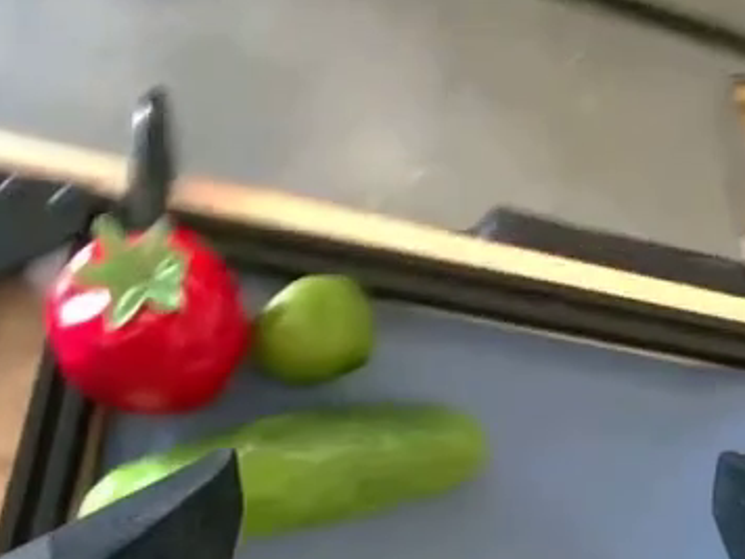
Along the approach direction, how far must the gripper still advance to reach the lime-green ball seen at (312, 327), in cm? Around 16.7 cm
How far left or right should I steer the arm to line up with the green cucumber seen at (294, 465), in cm? Left 5.8 cm
From where this photo was taken, how far away is the red tomato seen at (147, 325), in cm? Around 22.8 cm
Measure the sideways offset of the lime-green ball seen at (312, 327) from the jaws. (Unit: cm) Left 5.4 cm
How far forward, along the gripper's axis, is the green cucumber seen at (294, 465) from the tips of the jaws, in cm? Around 13.2 cm
